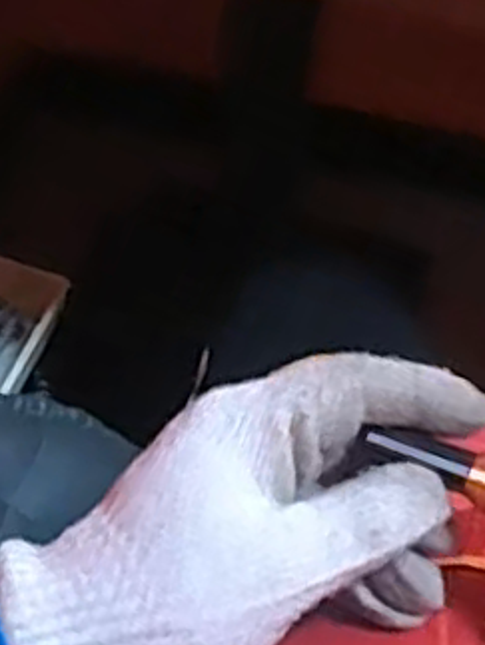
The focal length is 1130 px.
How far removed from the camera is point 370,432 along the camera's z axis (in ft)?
1.24

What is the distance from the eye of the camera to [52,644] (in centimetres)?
33.9

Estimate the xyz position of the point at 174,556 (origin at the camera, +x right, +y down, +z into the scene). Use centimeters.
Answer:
(-2.0, 6.9, 34.2)

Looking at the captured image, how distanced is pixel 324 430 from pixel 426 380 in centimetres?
3.8

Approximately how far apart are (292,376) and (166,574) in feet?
0.25

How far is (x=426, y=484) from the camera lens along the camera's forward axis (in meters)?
0.37

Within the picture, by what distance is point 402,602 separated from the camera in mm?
382

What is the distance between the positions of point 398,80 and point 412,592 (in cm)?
86.7

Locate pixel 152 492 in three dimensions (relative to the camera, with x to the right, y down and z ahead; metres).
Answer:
(-0.028, 0.052, 0.351)

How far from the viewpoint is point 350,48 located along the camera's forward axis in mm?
1167

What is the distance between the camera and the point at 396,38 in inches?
45.25

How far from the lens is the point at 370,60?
1.17 metres

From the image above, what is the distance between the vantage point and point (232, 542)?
0.34 metres

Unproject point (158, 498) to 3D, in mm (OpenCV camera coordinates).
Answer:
(-26, 53, 349)

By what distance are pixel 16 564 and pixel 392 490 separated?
0.12m

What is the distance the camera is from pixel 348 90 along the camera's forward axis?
3.880 feet
